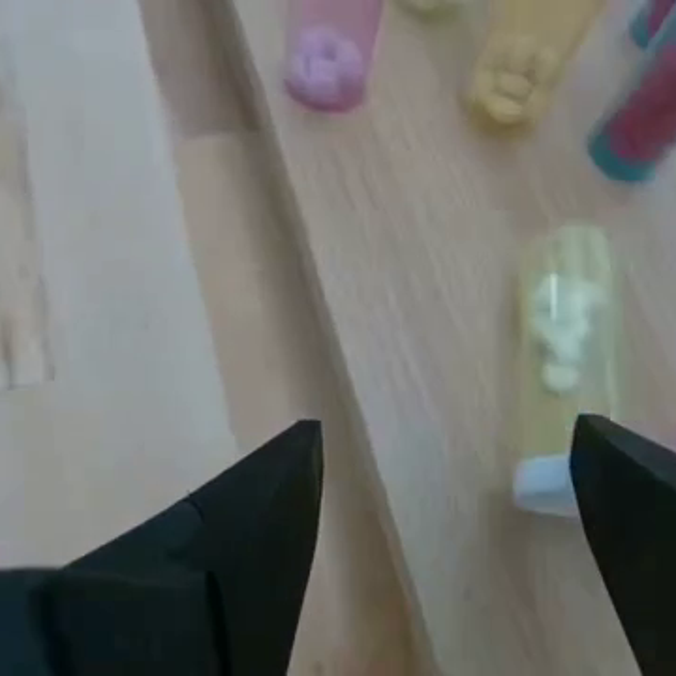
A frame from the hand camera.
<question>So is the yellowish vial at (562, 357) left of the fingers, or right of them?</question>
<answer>right</answer>
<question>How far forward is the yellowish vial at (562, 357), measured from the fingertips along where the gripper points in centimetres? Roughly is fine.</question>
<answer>4</answer>
